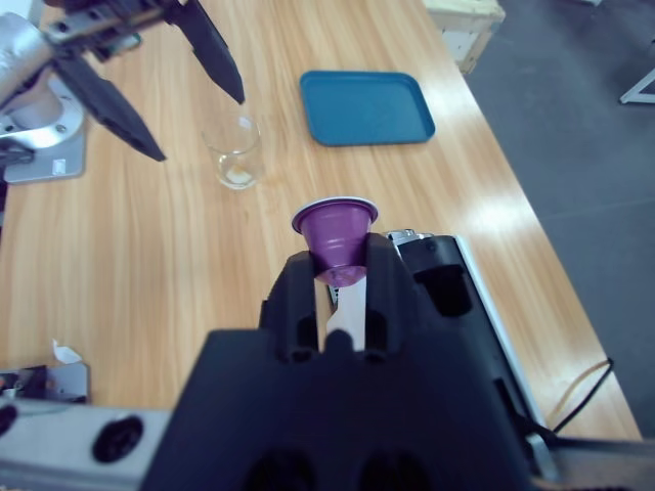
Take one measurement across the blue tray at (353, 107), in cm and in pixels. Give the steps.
Real size ~ 24.3 cm
Edge pixels: (305, 108), (428, 108)
Size in pixels = 428 - 305 = 123 px
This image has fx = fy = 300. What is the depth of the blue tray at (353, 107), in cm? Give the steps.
Depth = focal length * real size / size in pixels = 300 * 24.3 / 123 = 59.3 cm
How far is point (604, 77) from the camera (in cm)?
217.4
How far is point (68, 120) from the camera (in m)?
0.425
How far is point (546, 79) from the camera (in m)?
2.014
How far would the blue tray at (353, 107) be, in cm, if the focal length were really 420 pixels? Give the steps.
Depth = focal length * real size / size in pixels = 420 * 24.3 / 123 = 83.0 cm
